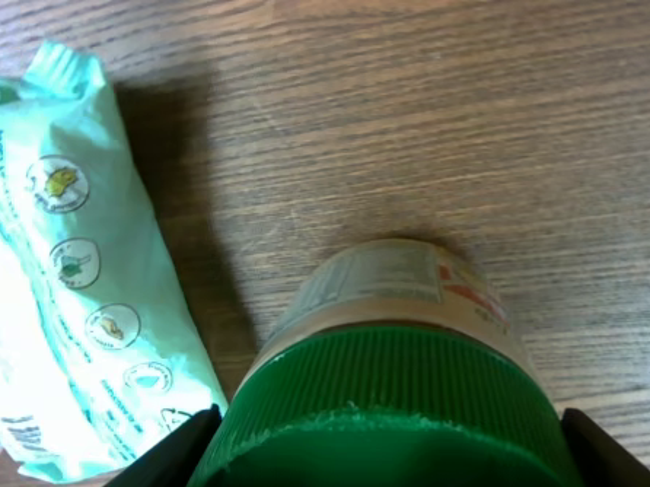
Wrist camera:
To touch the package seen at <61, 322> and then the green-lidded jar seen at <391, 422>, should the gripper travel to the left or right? right
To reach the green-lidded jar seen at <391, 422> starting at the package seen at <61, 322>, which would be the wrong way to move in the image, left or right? left
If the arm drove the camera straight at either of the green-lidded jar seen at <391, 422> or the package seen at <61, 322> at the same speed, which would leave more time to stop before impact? the package
